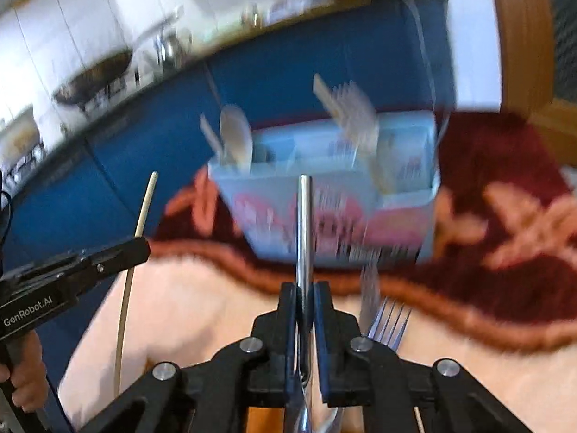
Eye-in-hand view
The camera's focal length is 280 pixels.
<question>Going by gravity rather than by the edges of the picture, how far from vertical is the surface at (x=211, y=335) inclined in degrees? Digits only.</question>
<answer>90</answer>
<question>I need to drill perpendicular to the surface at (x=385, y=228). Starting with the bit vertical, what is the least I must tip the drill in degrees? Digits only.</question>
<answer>81</answer>
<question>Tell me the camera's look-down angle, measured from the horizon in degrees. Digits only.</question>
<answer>39</answer>
